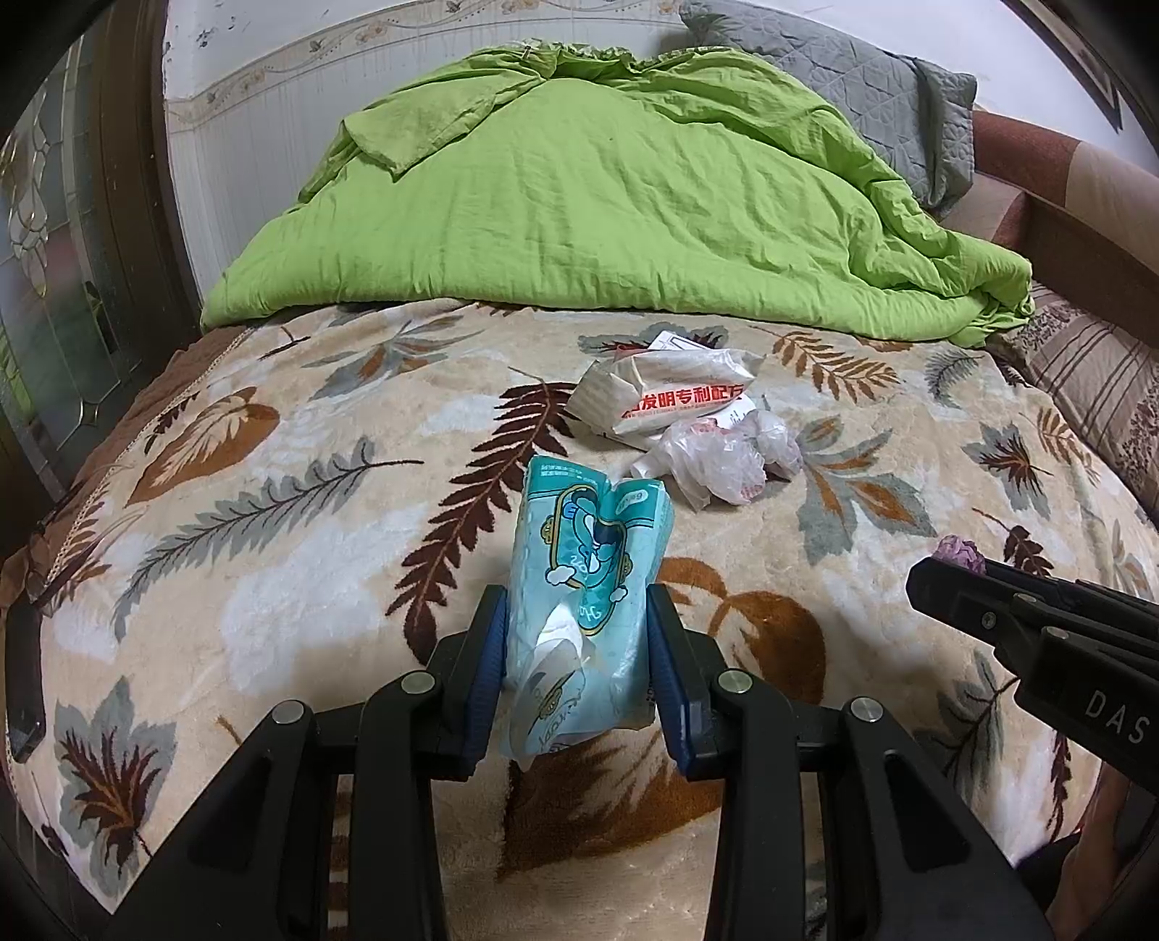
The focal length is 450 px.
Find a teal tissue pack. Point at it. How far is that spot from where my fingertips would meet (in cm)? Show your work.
Where the fingertips would meet: at (576, 597), depth ~ 13.1 cm
Teal tissue pack: at (589, 537), depth ~ 12.0 cm
Forward = object depth - fingertip depth = 12.0 - 13.1 = -1.1 cm
Right of the fingertips ~ 0.3 cm
Down from the fingertips ~ -2.0 cm
Total distance = sqrt(forward**2 + right**2 + down**2) = sqrt((-1.1)**2 + 0.3**2 + (-2.0)**2) = 2.3 cm
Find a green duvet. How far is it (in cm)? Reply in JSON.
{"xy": [694, 181], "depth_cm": 47.7}
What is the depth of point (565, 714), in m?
0.096
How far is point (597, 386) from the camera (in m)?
0.251
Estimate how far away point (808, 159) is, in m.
0.509
